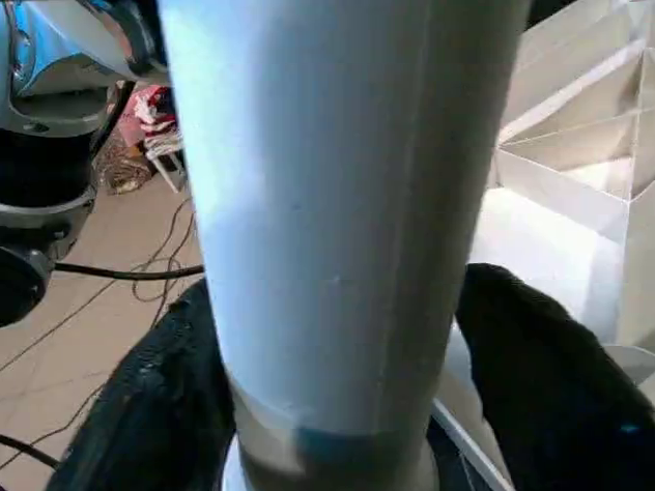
Please report the distance between the lens and the leg at (339, 205). In millimetres, please. Digits only. Answer: 47
Please report the distance between the lens and the point at (256, 53). In millimetres, please. Digits only. Answer: 41
Please report the distance between the lens and the point at (204, 364). In millimetres, please. Digits only. Answer: 68
Please report the distance between the lens and the point at (448, 82). In millimetres, please. Digits only. Answer: 42
Please report the distance between the lens and the point at (348, 414). In millimetres, please. Digits only. Answer: 66
Please report the distance between the lens and the point at (100, 412). In millimetres, please. Digits only. Answer: 58
What is the depth value of the point at (307, 472)? In millimetres, please. Digits only. Answer: 75
